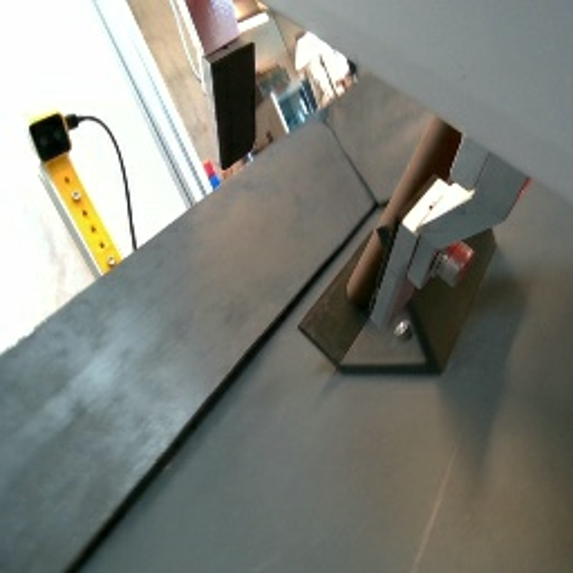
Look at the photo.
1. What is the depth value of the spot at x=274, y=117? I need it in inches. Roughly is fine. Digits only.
113
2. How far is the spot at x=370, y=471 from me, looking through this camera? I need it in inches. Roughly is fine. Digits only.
7
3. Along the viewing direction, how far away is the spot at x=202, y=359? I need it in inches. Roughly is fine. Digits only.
15
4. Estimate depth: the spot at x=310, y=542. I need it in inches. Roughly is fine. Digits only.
7
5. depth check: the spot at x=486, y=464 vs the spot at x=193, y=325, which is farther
spot at x=193, y=325
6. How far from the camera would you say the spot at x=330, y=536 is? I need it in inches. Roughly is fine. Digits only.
7
